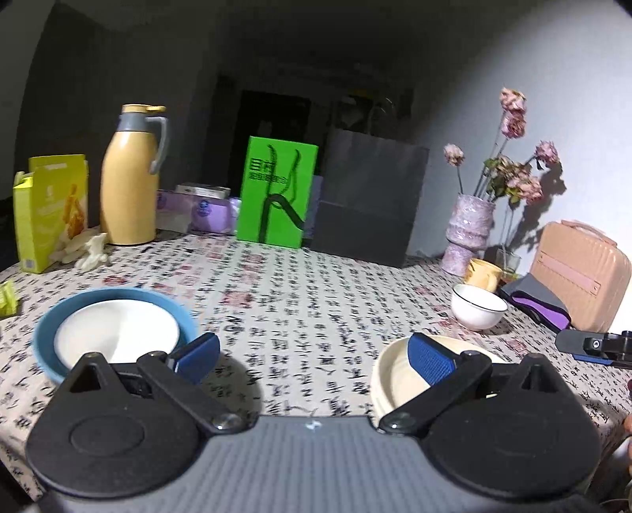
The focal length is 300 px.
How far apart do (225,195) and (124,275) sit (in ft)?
1.273

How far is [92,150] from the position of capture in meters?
2.235

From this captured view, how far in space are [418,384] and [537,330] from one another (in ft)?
1.454

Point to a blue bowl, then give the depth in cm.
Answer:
(185, 321), 24.6 cm

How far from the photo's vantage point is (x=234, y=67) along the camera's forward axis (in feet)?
11.126

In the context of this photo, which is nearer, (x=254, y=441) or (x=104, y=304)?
(x=254, y=441)

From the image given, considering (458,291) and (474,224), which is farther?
(474,224)

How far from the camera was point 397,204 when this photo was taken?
0.743m

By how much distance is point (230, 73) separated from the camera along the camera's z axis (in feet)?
11.032

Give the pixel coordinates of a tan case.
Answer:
(581, 272)

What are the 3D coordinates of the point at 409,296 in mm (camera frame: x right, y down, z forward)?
(199, 71, 601)

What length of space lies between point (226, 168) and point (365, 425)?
15.067 feet

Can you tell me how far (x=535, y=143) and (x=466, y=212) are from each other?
1.807ft

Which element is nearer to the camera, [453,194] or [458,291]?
[458,291]

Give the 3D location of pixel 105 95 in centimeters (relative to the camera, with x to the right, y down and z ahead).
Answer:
(-213.7, -171.4, 207.4)

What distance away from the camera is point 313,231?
2.590 ft

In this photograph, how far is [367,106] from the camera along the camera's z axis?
3.064 metres

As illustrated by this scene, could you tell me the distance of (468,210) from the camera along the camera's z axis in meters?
0.779

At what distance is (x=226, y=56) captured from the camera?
2.954m
